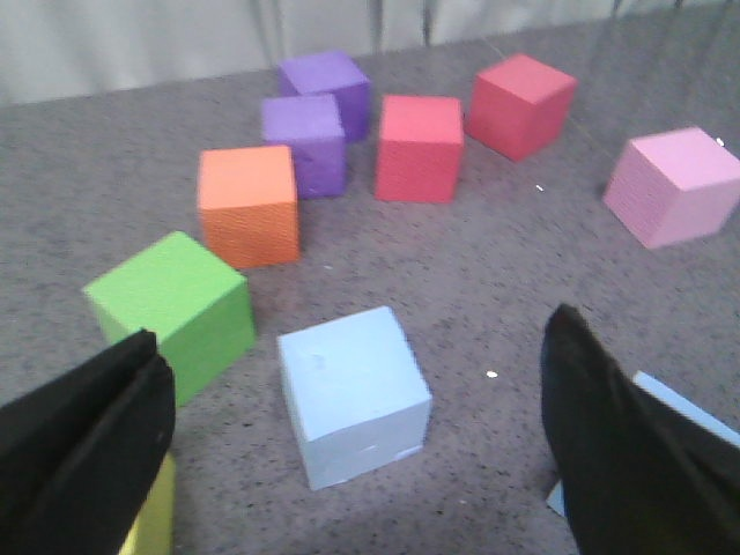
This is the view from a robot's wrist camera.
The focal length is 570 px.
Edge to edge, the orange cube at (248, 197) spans 5.9 cm.
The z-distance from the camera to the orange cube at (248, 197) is 35.6 cm.
